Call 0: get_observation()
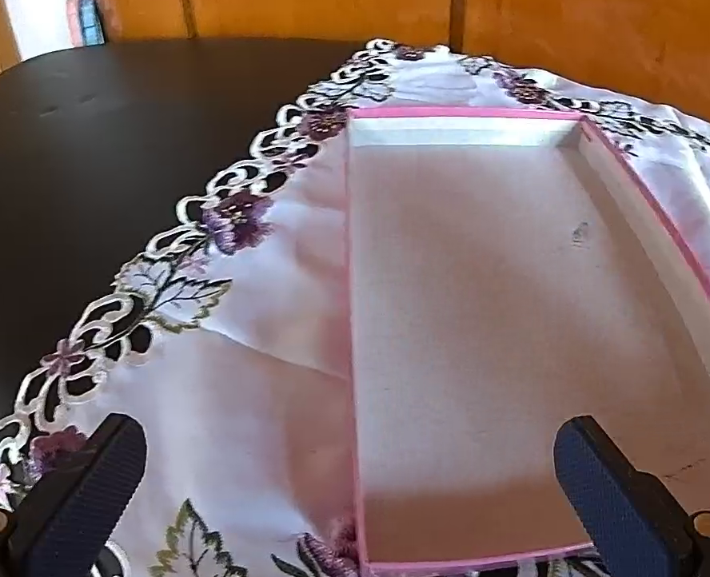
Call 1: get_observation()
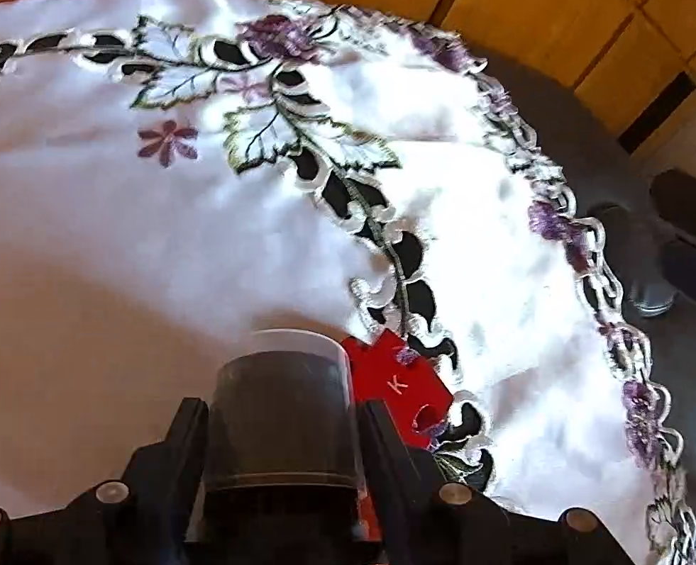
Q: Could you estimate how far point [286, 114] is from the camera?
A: 21.1 cm
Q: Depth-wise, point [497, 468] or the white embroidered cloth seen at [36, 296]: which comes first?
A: The white embroidered cloth seen at [36, 296]
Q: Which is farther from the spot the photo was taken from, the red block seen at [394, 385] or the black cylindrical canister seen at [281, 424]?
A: The red block
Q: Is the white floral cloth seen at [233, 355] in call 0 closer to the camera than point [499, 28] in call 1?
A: Yes
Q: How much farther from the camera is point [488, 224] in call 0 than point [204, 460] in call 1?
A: 19.0 cm
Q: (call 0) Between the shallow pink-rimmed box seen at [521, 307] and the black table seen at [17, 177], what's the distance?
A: 43.5 cm
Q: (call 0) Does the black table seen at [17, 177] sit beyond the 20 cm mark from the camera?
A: Yes
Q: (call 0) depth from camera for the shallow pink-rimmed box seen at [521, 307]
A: 24.1 cm
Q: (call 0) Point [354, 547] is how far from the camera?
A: 16.6 cm
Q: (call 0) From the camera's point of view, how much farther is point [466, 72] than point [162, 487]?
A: 26.9 cm
